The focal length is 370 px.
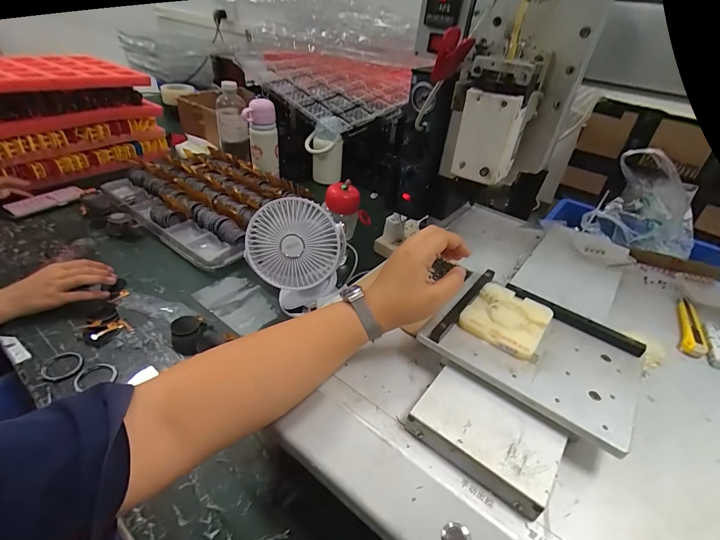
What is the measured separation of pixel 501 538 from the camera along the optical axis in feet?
0.911

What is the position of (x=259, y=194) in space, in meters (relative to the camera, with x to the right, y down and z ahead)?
(-0.241, -0.180, 0.889)

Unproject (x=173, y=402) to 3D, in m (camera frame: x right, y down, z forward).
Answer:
(-0.148, 0.106, 0.295)

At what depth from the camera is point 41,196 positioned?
858mm

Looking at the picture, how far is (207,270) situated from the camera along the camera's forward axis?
2.370 feet

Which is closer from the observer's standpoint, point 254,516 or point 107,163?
point 254,516

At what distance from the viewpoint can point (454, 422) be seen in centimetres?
32.4

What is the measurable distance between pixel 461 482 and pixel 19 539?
12.29 inches

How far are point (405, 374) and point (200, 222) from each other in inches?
23.01

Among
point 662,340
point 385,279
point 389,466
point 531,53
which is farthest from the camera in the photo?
point 662,340

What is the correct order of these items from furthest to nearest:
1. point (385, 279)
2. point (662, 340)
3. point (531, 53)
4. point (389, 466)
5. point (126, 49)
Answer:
point (126, 49)
point (662, 340)
point (531, 53)
point (385, 279)
point (389, 466)

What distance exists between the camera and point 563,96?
0.416 metres

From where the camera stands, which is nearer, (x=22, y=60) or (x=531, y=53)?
(x=531, y=53)

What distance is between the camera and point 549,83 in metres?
0.410

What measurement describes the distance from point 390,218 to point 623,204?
523mm

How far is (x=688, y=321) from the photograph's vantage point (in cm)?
48.5

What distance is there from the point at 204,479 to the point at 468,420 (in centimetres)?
31.0

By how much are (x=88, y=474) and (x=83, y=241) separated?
658 millimetres

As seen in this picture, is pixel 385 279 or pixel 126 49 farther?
pixel 126 49

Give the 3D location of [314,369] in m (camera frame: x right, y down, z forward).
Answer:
(-0.042, 0.092, 0.341)

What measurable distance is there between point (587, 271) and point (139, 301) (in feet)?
2.356

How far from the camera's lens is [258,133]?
3.224ft

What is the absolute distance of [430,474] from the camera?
1.013 feet
